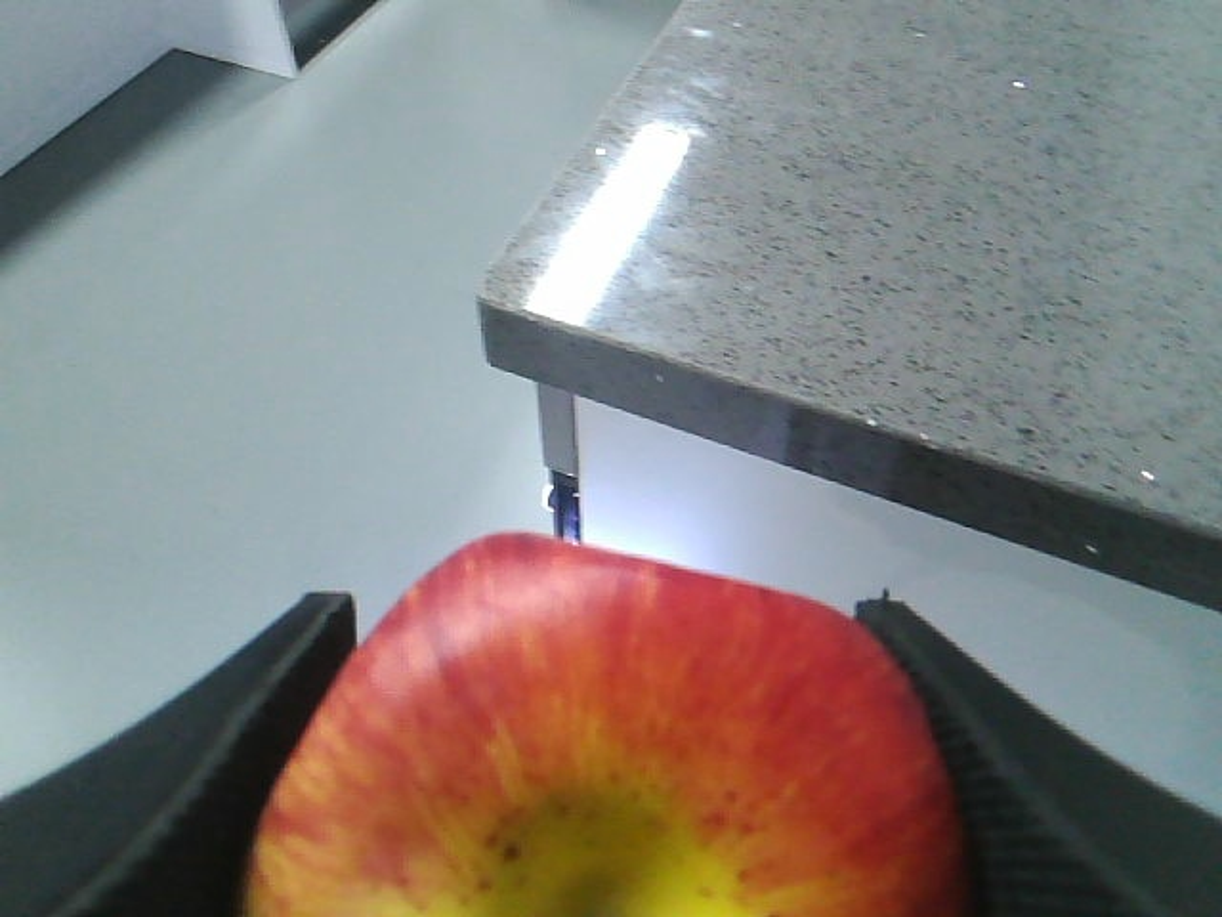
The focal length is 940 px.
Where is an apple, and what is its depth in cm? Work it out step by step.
Position in the image: (569, 730)
Edge pixels: (310, 725), (927, 725)
Apparent size = 927 - 310 = 617 px
Real size: about 5.8 cm
Distance from the camera = focal length * real size / apparent size = 940 * 5.8 / 617 = 8.8 cm
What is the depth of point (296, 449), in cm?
138.9
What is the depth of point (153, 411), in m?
1.435
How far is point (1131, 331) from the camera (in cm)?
36.8
